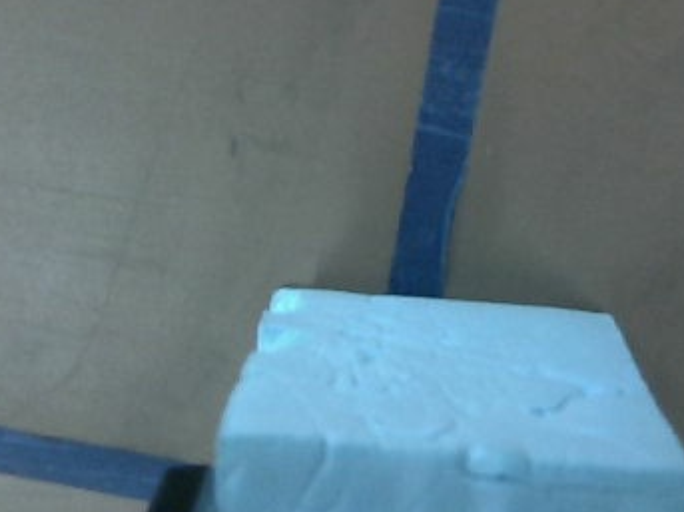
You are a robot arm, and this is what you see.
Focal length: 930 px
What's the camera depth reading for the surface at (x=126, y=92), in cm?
In this image, the depth of the surface at (x=126, y=92) is roughly 16.3 cm.
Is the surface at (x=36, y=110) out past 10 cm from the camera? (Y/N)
Y
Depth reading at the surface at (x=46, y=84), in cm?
The scene depth at the surface at (x=46, y=84) is 16.4 cm.
